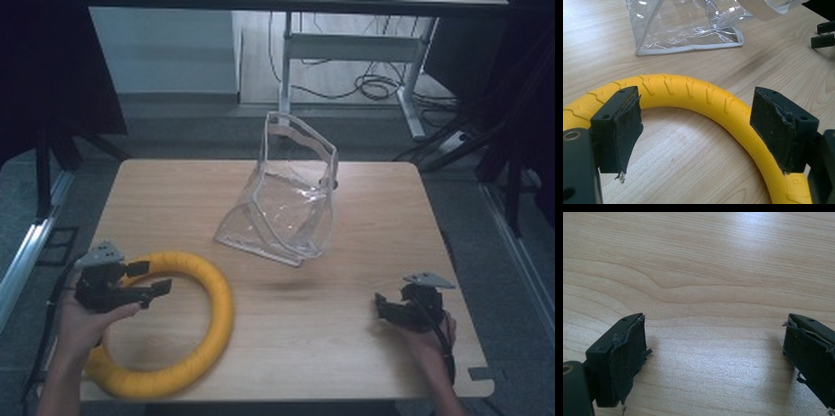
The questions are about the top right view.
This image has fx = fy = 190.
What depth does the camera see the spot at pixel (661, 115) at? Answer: About 23.5cm
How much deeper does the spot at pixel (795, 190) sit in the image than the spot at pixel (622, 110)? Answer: About 10.5cm
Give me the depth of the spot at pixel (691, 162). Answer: About 21.2cm
